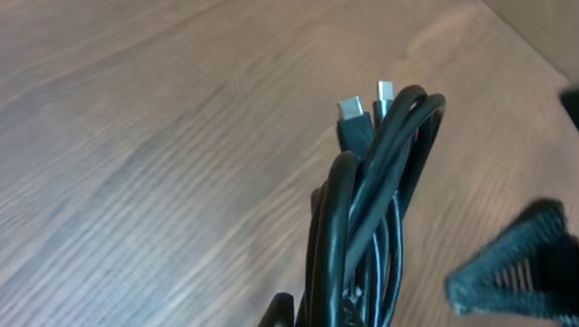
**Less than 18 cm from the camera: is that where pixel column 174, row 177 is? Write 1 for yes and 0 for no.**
0

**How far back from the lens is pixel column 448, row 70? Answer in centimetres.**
Roughly 59.3 cm.

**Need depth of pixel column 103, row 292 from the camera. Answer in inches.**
Roughly 13.2 in.

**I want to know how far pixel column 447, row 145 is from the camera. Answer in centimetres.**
Roughly 52.6 cm.

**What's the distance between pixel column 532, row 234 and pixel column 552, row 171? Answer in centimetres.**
Roughly 45.4 cm.

